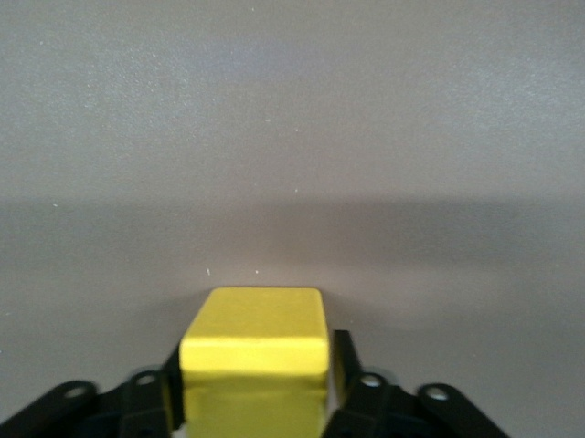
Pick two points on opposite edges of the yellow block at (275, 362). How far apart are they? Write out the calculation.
True size ≈ 4.9 cm
Edges: (180, 362), (328, 362)
Size in the image = 328 - 180 = 148 px
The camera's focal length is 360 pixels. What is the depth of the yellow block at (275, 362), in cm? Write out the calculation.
Distance = focal length · true size / size in the image = 360 · 4.9 / 148 = 11.9 cm
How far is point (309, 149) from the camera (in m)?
0.152
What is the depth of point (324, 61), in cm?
14.6
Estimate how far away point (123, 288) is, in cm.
16.3
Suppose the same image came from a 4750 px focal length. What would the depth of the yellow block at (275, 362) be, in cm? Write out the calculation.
Distance = focal length · true size / size in the image = 4750 · 4.9 / 148 = 157.3 cm
